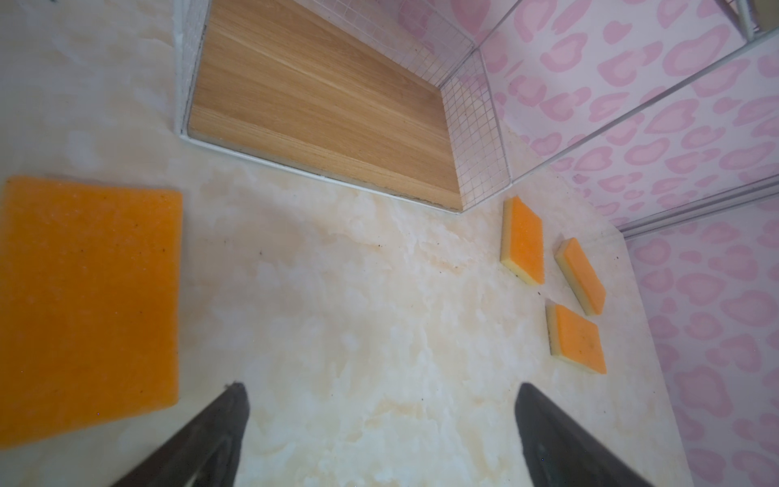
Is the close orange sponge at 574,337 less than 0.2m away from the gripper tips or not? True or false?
False
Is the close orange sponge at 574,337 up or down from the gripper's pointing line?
Down
